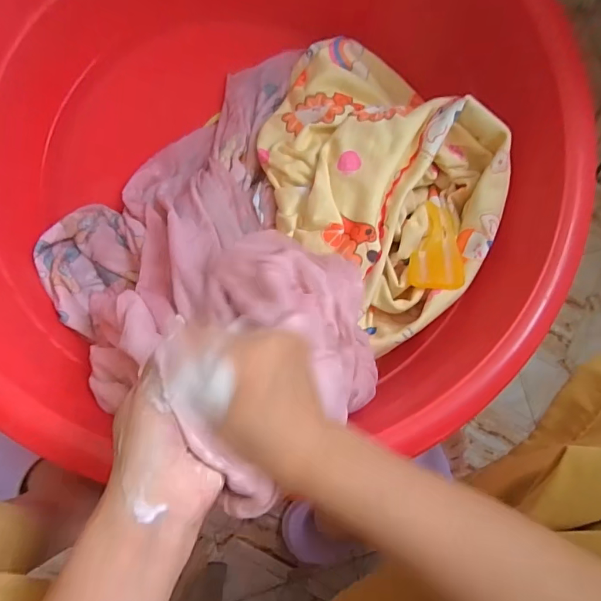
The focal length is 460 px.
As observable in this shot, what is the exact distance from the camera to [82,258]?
567mm

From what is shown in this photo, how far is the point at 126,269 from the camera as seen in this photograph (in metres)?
0.538

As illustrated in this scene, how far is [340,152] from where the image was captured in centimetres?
50.9

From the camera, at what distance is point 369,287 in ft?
1.606

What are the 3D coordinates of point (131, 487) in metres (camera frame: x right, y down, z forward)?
(-0.092, 0.101, 0.249)

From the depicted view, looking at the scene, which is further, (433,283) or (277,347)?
(433,283)

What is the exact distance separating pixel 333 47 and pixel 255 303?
0.416 metres

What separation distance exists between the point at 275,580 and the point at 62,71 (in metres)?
0.676

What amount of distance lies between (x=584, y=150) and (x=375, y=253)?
231mm

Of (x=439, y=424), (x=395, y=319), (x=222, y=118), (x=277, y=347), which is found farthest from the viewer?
(x=222, y=118)

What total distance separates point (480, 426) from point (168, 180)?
1.757ft

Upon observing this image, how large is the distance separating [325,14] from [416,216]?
34.7 centimetres

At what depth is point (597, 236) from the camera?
0.694 metres

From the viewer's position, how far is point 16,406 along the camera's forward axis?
14.37 inches

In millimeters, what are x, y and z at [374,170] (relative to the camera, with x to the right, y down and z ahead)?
(78, -137, 486)

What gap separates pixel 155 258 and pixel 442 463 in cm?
42.6

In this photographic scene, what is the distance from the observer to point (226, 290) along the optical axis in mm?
393

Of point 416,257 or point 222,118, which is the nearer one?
point 416,257

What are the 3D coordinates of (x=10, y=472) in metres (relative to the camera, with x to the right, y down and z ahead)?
(-0.310, 0.184, 0.493)

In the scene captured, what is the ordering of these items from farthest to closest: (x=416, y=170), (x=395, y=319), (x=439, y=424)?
(x=395, y=319)
(x=416, y=170)
(x=439, y=424)

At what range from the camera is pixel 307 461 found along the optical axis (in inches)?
10.39

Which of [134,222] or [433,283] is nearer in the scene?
[433,283]

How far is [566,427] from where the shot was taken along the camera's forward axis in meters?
0.397
